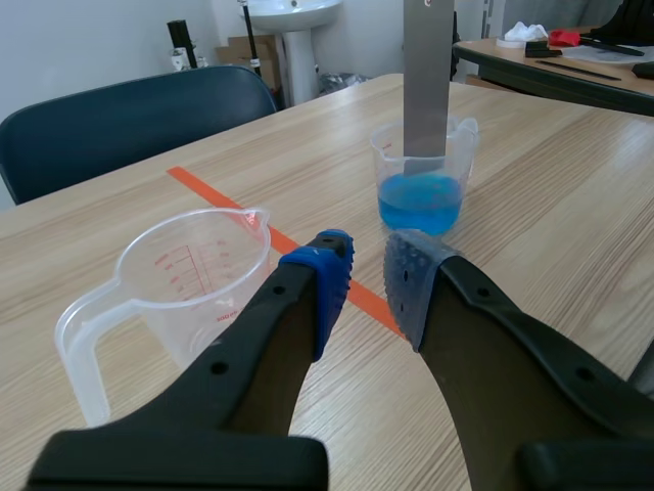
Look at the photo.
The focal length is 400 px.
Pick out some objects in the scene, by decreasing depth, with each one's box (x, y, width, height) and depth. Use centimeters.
- cardboard box: [216, 35, 66, 55], 224.4 cm
- white crumpled tissue: [498, 21, 50, 27], 88.1 cm
- red cloth: [549, 30, 31, 17], 87.6 cm
- dark blue chair: [0, 66, 276, 138], 56.5 cm
- blue liquid: [379, 174, 84, 61], 34.5 cm
- clear plastic measuring cup: [371, 117, 108, 118], 34.4 cm
- orange tape strip: [168, 167, 235, 170], 32.1 cm
- metal ruler: [404, 0, 51, 176], 30.8 cm
- clear plastic measuring cup: [55, 209, 216, 217], 28.7 cm

